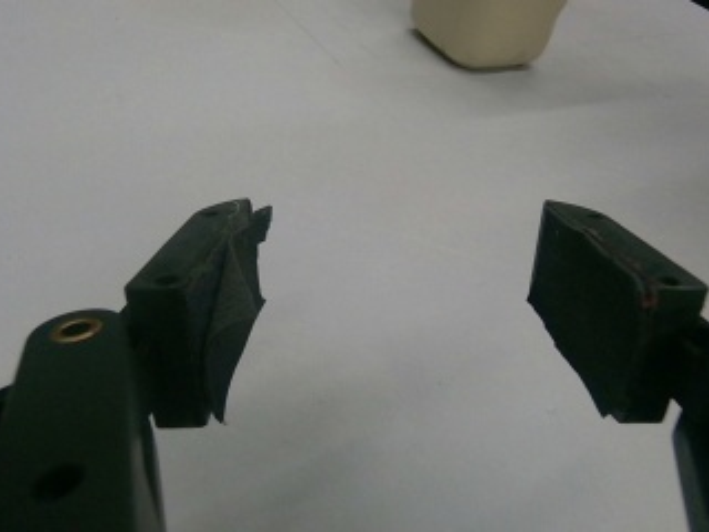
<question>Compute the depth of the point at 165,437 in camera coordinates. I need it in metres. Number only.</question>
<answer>0.13</answer>
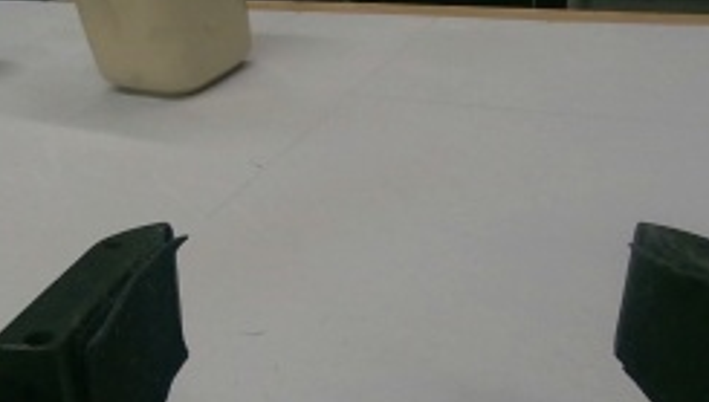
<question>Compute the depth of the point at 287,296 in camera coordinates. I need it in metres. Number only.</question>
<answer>0.21</answer>
